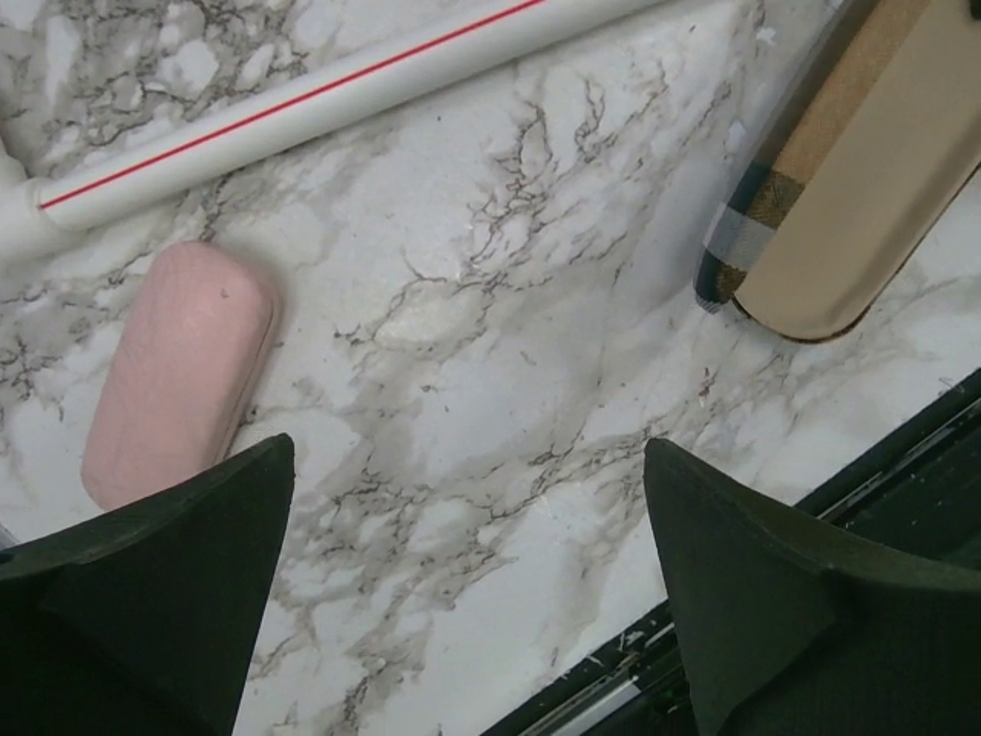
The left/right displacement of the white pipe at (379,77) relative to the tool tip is 42 millimeters to the left.
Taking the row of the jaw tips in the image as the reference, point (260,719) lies below it.
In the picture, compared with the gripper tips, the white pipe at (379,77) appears higher.
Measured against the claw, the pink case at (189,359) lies left.
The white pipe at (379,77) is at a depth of 251 millimeters.
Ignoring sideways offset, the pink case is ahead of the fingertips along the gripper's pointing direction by 107 millimeters.
